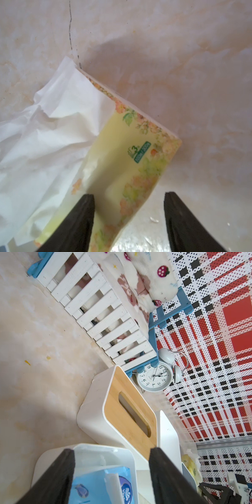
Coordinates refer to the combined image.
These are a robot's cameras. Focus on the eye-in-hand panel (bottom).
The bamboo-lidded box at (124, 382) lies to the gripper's right.
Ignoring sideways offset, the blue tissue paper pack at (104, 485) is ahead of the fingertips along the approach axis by 2.1 cm.
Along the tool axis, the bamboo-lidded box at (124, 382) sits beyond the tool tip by 18.0 cm.
